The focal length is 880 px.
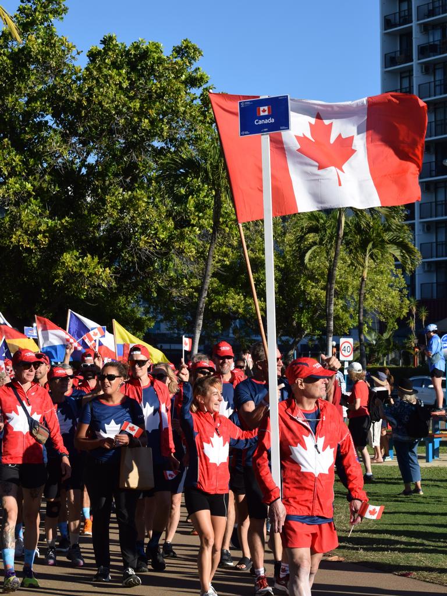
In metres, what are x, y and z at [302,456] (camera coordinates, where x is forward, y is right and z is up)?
(5.51, 0.49, -0.98)

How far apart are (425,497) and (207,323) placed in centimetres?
3560

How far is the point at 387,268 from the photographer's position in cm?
4794

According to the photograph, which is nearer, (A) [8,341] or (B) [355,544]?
(B) [355,544]

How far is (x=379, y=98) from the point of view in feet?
27.7

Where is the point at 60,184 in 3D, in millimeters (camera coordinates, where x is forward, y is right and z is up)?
(27438, -5064, 3511)

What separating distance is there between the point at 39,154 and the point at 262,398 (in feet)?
68.5

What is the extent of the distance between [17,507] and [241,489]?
1.98 metres

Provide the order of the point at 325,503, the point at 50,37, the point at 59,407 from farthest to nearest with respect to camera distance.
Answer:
1. the point at 50,37
2. the point at 59,407
3. the point at 325,503

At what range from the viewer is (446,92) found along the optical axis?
224 ft

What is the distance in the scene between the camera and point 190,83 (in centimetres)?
2791

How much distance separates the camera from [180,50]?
27797 mm

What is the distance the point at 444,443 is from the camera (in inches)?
870

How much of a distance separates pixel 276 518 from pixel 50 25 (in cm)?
2466

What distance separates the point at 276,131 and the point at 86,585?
4.14m

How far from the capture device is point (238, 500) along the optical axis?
8047 millimetres

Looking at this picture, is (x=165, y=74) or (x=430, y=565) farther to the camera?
(x=165, y=74)

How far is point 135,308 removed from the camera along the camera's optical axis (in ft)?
105

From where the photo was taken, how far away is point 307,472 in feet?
18.0

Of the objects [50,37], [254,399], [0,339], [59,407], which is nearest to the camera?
[254,399]

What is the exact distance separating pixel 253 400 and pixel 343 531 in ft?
11.7

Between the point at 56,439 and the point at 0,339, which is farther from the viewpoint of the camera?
the point at 0,339

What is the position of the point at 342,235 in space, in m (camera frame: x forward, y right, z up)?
(25.38, 3.41, 1.79)
